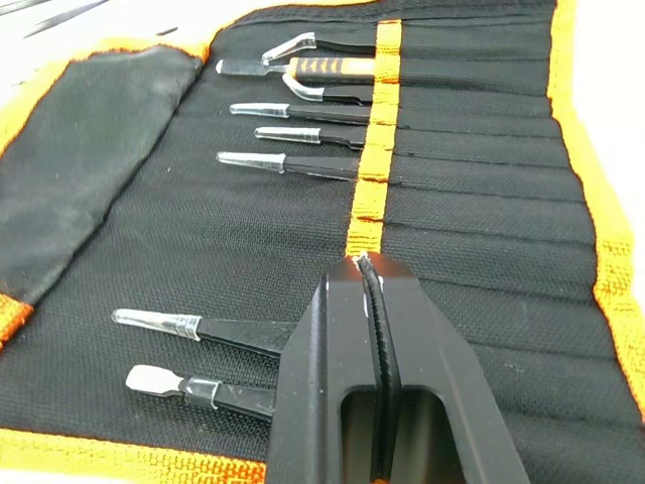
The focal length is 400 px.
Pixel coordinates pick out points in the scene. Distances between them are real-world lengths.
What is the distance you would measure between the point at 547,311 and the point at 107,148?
16.1cm

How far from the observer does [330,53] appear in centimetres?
18.6

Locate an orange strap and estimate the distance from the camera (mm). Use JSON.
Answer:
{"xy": [376, 151], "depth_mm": 144}

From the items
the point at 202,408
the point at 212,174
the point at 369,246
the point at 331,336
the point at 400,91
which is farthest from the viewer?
the point at 400,91

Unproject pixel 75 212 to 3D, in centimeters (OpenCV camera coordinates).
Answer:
(-8.4, -0.9, 13.3)

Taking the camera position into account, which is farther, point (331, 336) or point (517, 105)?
point (517, 105)

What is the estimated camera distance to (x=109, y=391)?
0.099 metres

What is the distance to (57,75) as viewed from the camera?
16.2 centimetres

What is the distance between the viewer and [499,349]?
9.8 centimetres

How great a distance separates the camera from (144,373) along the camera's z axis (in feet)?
0.332

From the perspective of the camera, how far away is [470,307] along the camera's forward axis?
0.348 feet

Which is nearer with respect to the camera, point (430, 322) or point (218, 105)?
point (430, 322)

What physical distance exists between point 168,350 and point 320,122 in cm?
10.5

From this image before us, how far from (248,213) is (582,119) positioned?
13.2cm

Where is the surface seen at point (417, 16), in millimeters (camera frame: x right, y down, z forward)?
(46, -106, 187)

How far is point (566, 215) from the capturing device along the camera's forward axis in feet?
0.393

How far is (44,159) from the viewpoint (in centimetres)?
14.7

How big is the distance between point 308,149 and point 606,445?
0.123m
